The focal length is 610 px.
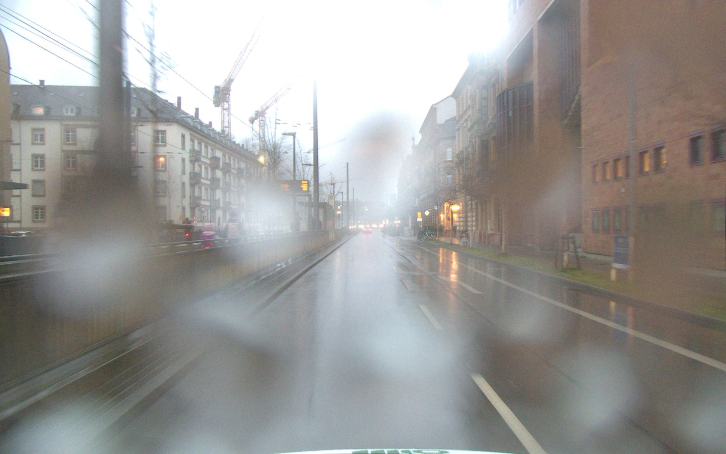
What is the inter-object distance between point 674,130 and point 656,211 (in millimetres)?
2827

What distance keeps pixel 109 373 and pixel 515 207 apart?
41.2m

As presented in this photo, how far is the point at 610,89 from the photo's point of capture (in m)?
25.1

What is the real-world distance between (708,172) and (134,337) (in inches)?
673

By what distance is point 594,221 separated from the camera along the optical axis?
27153mm

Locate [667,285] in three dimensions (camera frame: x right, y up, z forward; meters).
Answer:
(7.42, -1.48, 15.16)

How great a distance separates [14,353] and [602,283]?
1534 cm

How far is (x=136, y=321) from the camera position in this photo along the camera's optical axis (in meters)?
6.41

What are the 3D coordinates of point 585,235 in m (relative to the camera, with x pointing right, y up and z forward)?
(10.64, -0.59, 29.99)

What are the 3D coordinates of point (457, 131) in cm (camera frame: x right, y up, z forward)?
(1023, 1008, 7054)

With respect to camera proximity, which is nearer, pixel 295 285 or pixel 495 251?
pixel 295 285

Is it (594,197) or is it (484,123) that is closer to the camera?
(594,197)

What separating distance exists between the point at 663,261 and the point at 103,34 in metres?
19.4

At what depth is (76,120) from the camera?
78.6 m

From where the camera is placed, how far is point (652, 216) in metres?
21.4

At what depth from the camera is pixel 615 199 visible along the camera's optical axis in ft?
81.1

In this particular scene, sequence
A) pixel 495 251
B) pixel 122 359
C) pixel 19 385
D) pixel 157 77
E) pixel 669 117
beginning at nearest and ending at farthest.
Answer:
pixel 19 385 → pixel 122 359 → pixel 157 77 → pixel 669 117 → pixel 495 251

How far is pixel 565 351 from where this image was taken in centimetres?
768

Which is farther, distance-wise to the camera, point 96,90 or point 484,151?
point 484,151

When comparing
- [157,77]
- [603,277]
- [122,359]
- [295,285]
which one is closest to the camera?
[122,359]

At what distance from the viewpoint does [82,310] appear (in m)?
5.13

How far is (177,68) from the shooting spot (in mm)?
9808

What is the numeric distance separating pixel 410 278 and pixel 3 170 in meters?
43.2
